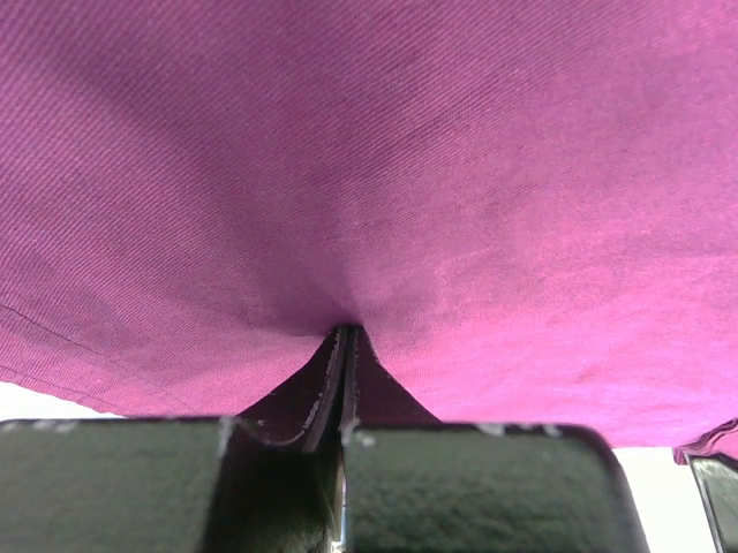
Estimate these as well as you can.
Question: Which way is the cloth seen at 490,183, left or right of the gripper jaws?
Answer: Right.

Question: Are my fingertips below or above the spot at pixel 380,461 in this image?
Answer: Above.

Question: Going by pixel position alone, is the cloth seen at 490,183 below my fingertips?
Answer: No.

